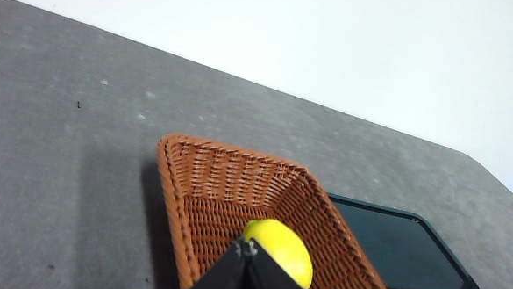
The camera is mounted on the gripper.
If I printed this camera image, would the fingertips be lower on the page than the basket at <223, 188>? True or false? true
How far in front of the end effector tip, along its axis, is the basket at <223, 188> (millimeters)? approximately 293 mm
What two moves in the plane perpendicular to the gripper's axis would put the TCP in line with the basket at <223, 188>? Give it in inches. left by 1 in; down by 4 in
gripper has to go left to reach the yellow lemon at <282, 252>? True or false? false
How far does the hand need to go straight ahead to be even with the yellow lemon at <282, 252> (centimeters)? approximately 17 cm
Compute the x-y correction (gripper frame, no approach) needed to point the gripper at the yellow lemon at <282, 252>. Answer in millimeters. right by 31 mm; down by 109 mm
